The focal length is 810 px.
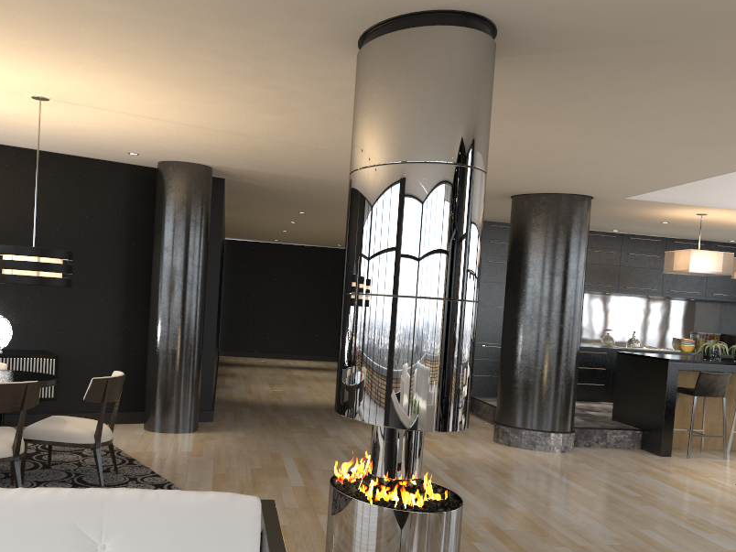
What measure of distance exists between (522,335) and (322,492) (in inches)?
136

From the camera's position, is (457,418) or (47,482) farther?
(47,482)

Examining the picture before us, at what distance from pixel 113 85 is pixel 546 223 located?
15.8 ft

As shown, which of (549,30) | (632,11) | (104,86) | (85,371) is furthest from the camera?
(85,371)

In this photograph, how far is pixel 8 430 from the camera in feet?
17.7

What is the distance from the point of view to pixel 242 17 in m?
3.91

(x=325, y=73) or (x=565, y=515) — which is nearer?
(x=325, y=73)

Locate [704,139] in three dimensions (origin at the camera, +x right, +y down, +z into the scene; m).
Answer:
(2.34, -0.94, 5.66)

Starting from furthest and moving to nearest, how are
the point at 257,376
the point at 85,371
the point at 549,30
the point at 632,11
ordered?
the point at 257,376 > the point at 85,371 > the point at 549,30 > the point at 632,11

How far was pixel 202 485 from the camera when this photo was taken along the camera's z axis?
5.99m

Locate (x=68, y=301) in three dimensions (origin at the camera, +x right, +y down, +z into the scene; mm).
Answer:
(-3037, 266, 8268)

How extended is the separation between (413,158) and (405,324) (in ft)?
2.40

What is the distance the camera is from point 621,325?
12.6 metres

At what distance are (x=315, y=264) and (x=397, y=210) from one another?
51.8 feet

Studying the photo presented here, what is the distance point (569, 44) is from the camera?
3.93 meters

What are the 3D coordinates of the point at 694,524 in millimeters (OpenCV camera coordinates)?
(2381, 1806, 5715)

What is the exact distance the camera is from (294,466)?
6.89 m

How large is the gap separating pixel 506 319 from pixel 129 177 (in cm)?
429

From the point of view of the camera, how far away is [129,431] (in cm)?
810

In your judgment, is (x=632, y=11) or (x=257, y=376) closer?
(x=632, y=11)

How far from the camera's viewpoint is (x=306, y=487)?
6.13 metres

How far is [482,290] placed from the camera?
1151 centimetres

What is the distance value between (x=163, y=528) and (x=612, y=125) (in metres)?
4.16
